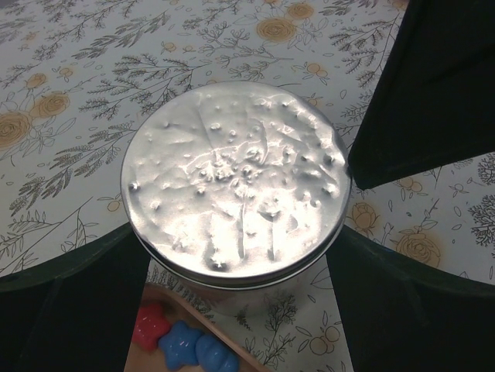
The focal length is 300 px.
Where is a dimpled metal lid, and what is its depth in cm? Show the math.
Position in the image: (236, 180)
Endpoints: (121, 184), (349, 184)
Size in pixels = 349 - 121 = 228 px
True size ≈ 8.0 cm
Depth = focal length · true size / size in pixels = 300 · 8.0 / 228 = 10.5 cm
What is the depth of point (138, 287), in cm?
12.8
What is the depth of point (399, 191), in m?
0.213
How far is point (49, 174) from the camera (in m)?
0.227
